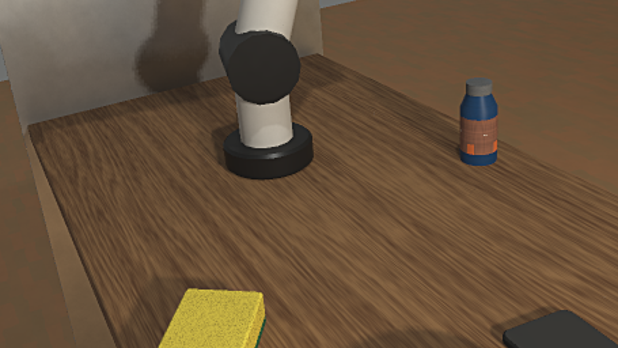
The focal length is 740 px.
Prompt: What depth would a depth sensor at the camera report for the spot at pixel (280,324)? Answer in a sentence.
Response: The distance between the lens and the spot at pixel (280,324) is 68.6 centimeters.

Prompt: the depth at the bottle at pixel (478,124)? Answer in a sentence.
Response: From where the picture was taken, the bottle at pixel (478,124) is about 91.2 centimeters away.

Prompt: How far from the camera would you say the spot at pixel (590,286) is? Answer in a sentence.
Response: As far as I can tell, the spot at pixel (590,286) is 70.9 centimeters from the camera.

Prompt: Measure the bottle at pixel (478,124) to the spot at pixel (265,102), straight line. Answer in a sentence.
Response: Between the bottle at pixel (478,124) and the spot at pixel (265,102), the distance is 25.6 centimeters.

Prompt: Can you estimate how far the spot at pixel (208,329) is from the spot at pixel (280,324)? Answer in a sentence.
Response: The distance of the spot at pixel (280,324) from the spot at pixel (208,329) is about 7.9 centimeters.

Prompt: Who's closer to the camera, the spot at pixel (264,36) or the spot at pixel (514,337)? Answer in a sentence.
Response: The nearer to the camera, of the spot at pixel (264,36) and the spot at pixel (514,337), is the spot at pixel (514,337).

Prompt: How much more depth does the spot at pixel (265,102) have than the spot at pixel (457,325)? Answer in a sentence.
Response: Taking the spot at pixel (457,325) as the reference, the spot at pixel (265,102) is farther away by 23.7 centimeters.

